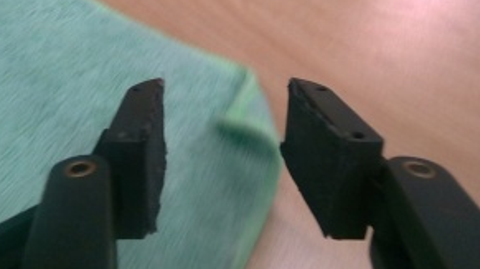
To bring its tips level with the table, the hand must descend 2.7 centimeters.
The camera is 12.3 centimeters above the table.
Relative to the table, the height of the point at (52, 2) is 0.0 centimeters.
